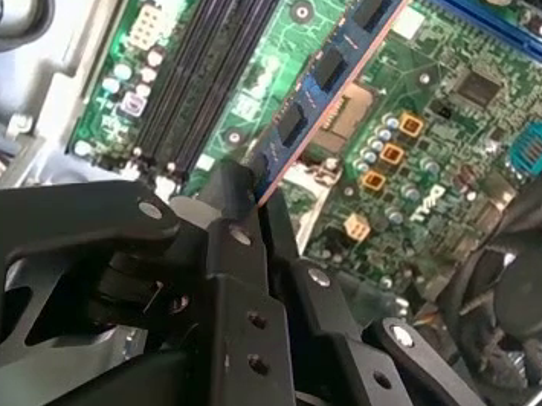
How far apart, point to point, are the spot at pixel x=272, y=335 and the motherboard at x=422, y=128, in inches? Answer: About 10.8 in
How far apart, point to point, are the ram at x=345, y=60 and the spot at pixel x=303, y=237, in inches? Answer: About 8.4 in
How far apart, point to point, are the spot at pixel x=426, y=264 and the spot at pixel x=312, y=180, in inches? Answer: About 3.8 in
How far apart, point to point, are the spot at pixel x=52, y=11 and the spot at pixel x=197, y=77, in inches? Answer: About 3.2 in
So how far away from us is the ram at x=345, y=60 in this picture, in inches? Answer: About 5.7 in
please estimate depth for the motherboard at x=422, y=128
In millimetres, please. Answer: About 344 mm
